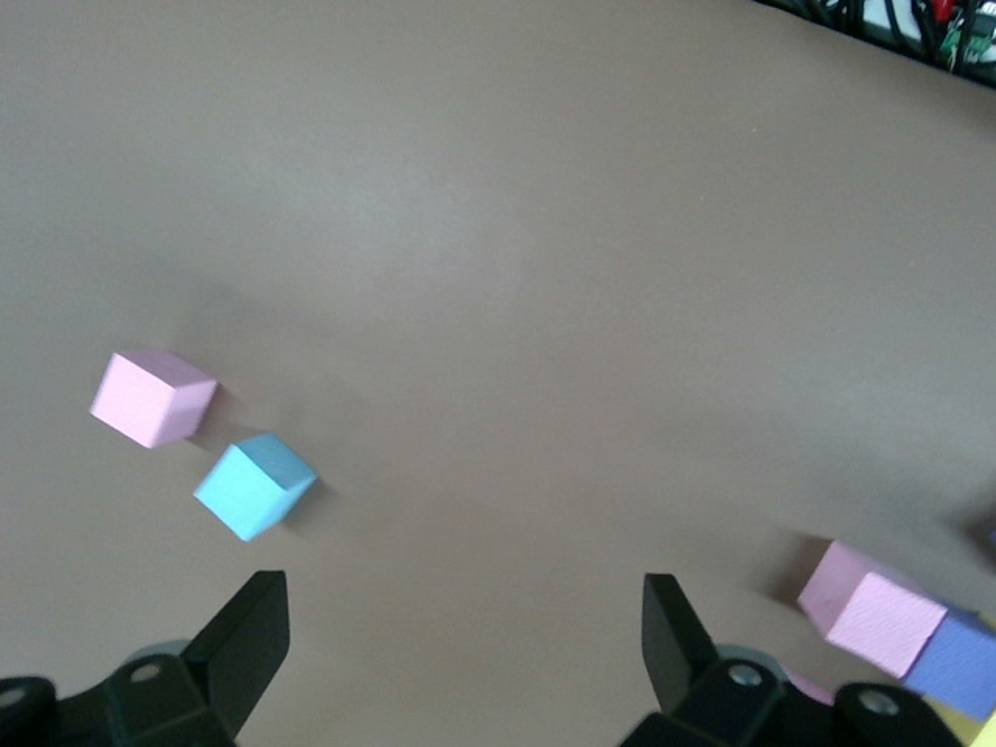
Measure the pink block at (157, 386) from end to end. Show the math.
Physical size ≈ 8.3 cm
Endpoints: (132, 438), (173, 354)
Size in the image = √((173 − 132)² + (438 − 354)²) = 93 px
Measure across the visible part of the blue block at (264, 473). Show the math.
Physical size ≈ 8.1 cm
Endpoints: (221, 519), (289, 447)
Size in the image = √((289 − 221)² + (519 − 447)²) = 99 px
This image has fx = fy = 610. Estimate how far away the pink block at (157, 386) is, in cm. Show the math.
Depth = focal length × physical size / size in the image = 610 × 8.3 / 93 = 54.4 cm
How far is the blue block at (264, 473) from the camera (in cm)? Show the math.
Depth = focal length × physical size / size in the image = 610 × 8.1 / 99 = 49.9 cm
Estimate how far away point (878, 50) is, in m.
0.46
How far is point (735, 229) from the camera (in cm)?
48.5
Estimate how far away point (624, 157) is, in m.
0.49
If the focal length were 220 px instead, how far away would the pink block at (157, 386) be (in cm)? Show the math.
Depth = focal length × physical size / size in the image = 220 × 8.3 / 93 = 19.6 cm
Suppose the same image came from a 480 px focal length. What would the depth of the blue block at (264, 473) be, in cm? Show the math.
Depth = focal length × physical size / size in the image = 480 × 8.1 / 99 = 39.3 cm
